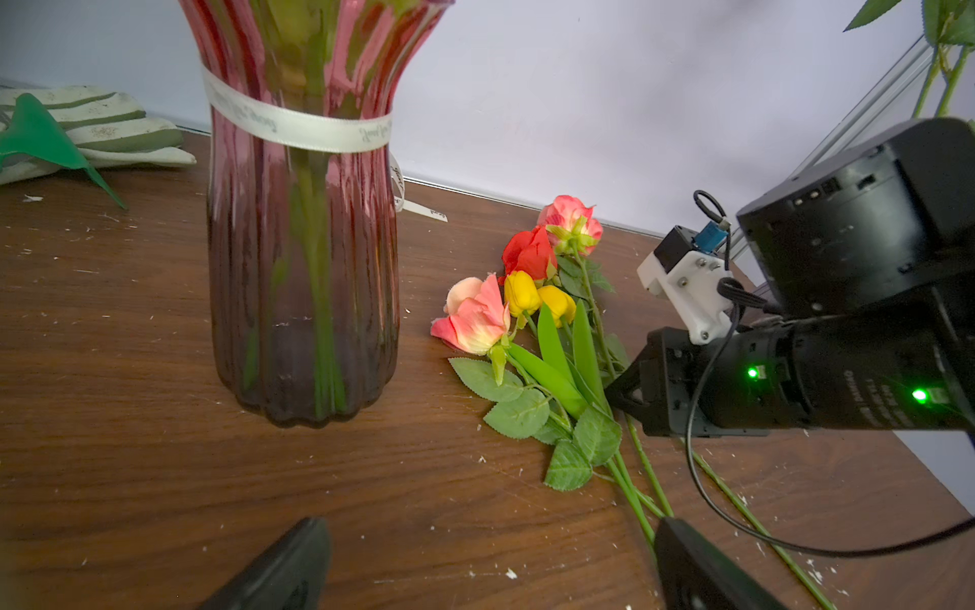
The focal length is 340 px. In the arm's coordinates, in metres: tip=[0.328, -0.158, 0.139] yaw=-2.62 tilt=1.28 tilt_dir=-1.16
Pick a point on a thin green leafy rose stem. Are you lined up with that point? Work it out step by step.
Thin green leafy rose stem: pixel (780, 551)
Spot straight below the gripper: (405, 607)
Error right in the picture ≈ 0.307 m
Error up in the picture ≈ 0.052 m
Picture right, in the arm's axes = (cos(yaw), sin(yaw)) = (cos(-2.62), sin(-2.62)) = (-0.867, -0.498)
Picture up, in the arm's axes = (-sin(yaw), cos(yaw)) = (0.498, -0.867)
Move = error right × picture right + error up × picture up = 0.307 × (-0.867, -0.498) + 0.052 × (0.498, -0.867) = (-0.240, -0.198) m
Target = tip + move = (0.328, -0.158) + (-0.240, -0.198) = (0.088, -0.356) m
Distance to move = √((-0.240)² + (-0.198)²) = 0.311 m
Lined up (within 0.02 m)? 0.311 ≥ 0.02, so no
